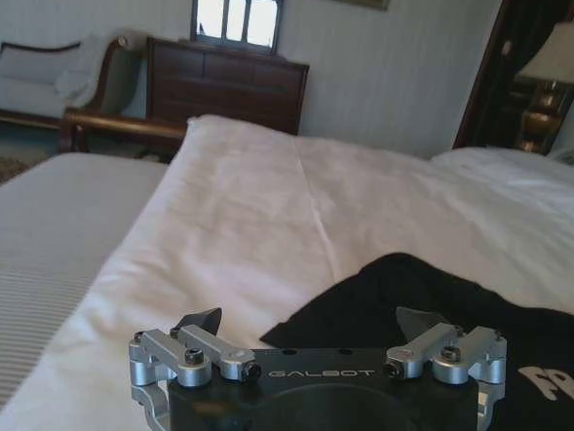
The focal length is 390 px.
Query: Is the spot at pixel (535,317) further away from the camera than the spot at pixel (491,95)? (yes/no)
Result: No
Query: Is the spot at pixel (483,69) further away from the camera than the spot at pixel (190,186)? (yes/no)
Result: Yes
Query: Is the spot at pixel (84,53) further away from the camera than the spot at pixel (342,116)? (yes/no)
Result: No
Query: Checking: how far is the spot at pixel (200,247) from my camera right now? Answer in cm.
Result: 55 centimeters
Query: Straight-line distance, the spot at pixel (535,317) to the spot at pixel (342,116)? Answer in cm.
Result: 316 centimeters
